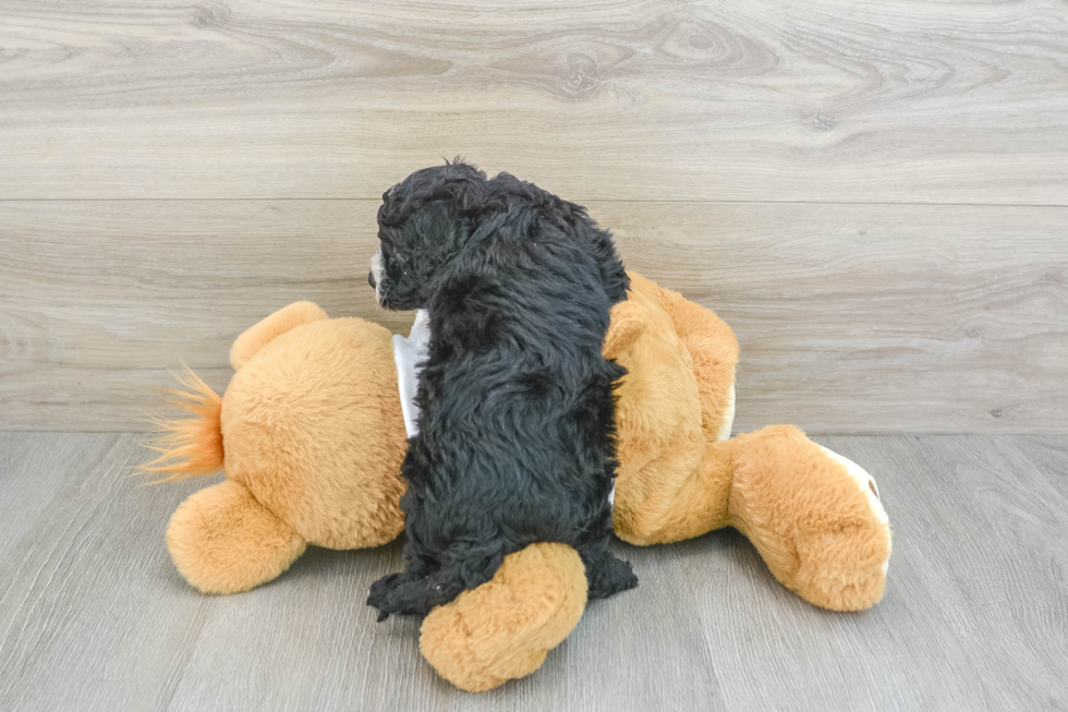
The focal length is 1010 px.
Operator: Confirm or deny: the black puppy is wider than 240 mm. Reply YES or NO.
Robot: NO
